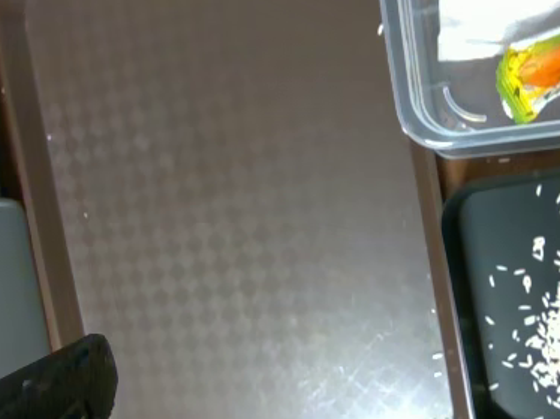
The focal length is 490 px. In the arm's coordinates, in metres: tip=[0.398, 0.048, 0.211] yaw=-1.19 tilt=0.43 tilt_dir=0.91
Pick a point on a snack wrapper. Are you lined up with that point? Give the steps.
Snack wrapper: at (553, 60)
Going straight down, the gripper lands at: (426, 241)
Gap right in the image ~ 0.066 m
Gap up in the image ~ 0.100 m
Image right, in the arm's axes = (cos(yaw), sin(yaw)) = (cos(-1.19), sin(-1.19)) = (0.372, -0.928)
Image up, in the arm's axes = (-sin(yaw), cos(yaw)) = (0.928, 0.372)
Move = gap right * image right + gap up * image up = 0.066 * (0.372, -0.928) + 0.100 * (0.928, 0.372) = (0.117, -0.024) m
Goal = tip + move = (0.398, 0.048) + (0.117, -0.024) = (0.515, 0.024) m
Length of the move = sqrt(0.117**2 + (-0.024)**2) = 0.119 m
Lined up (within 0.02 m)? 0.119 >= 0.02, so no
